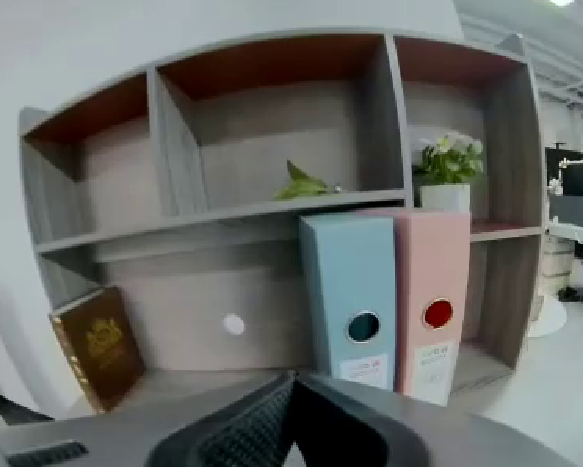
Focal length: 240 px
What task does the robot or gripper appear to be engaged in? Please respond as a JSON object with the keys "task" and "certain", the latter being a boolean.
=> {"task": "arranging or retrieving items on a shelf", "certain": false}
Which is farther from the spot the photo was taken from, the blue binder at (354,290) or the book at (101,348)?
=> book
depth of pixel (232,107)
(Unit: mm)
=> 389
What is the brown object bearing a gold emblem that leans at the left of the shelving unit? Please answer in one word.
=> Book
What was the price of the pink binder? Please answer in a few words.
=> The photo cannot show this.
Is the shelf at (260,133) nearer than 700 millimeters to the camera or not? (Y/N)
=> Y.
